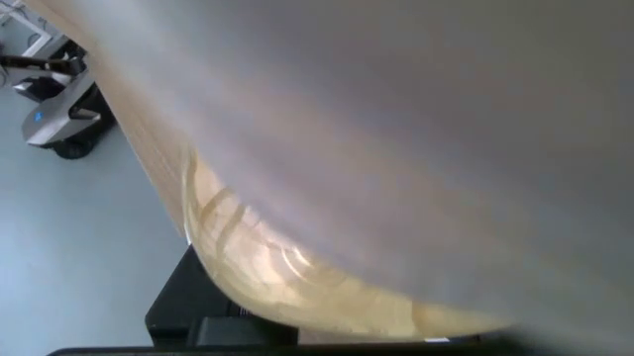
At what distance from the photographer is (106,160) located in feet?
4.925

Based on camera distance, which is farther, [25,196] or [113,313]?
[25,196]

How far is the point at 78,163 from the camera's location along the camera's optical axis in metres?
1.540

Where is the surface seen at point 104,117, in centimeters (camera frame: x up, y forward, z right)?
(29.2, 153.5, -101.4)

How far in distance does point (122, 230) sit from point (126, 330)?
389mm

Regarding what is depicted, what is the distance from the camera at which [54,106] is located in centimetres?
142.5

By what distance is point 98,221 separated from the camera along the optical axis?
4.488 feet

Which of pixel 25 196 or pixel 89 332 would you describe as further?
pixel 25 196

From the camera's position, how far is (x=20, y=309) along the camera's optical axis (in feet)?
4.212

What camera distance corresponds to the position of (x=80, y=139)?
1.499 meters

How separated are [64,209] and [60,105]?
1.520 feet

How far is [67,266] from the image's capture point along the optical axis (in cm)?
131.0

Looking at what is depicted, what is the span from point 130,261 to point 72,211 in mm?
440

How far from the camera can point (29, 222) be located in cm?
146.5

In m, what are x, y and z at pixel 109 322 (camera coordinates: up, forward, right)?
(-0.526, 1.165, -0.752)

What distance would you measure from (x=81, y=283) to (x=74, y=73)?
94.7cm

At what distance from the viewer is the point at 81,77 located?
145.9 centimetres

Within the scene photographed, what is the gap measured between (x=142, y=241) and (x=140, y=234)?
0.033 meters

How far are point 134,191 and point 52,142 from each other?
45.8 centimetres

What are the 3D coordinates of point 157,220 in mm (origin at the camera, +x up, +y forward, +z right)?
(-168, 1291, -639)
